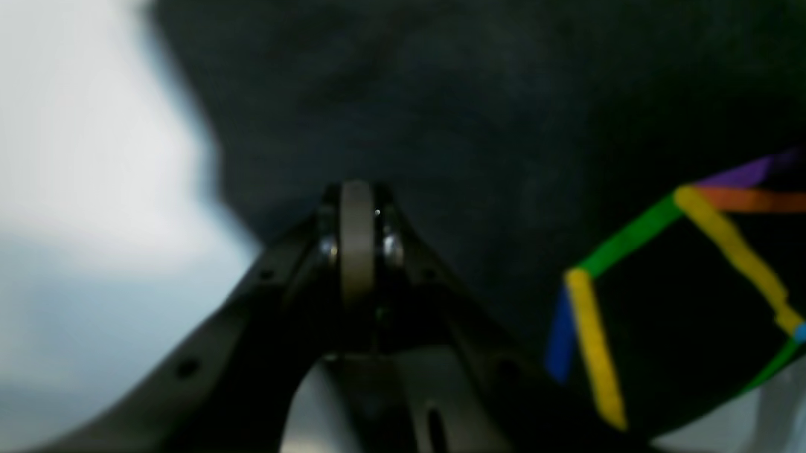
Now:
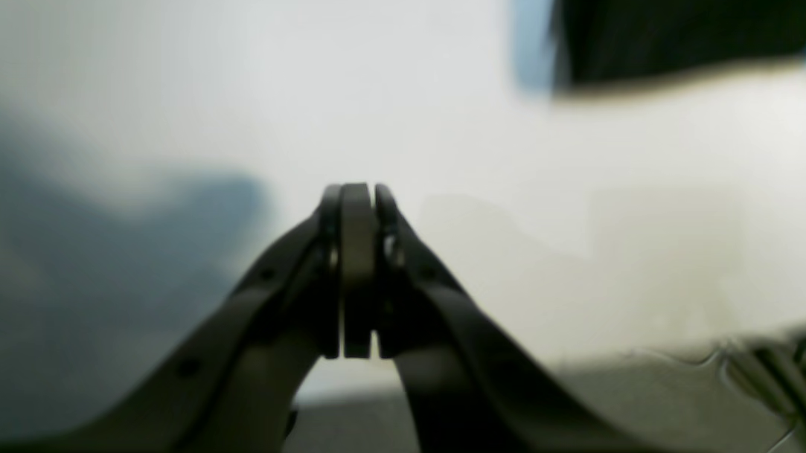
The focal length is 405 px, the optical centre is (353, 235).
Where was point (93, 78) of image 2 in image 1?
out of view
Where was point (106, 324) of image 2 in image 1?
out of view
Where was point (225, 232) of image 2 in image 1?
out of view
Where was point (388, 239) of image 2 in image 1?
on the gripper
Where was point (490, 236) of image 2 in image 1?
out of view
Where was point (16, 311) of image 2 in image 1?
out of view
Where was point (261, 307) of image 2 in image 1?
on the gripper
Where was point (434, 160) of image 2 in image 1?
out of view
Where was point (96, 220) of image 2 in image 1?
out of view
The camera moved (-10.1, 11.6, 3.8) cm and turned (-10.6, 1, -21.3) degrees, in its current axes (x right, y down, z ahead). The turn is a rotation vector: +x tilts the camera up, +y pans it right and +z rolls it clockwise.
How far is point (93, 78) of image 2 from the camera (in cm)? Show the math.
In image 1: out of view, so can't triangulate
Depth by eye ≈ 16.9 cm
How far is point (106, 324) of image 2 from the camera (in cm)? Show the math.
In image 1: out of view, so can't triangulate
Depth by eye ≈ 20.7 cm
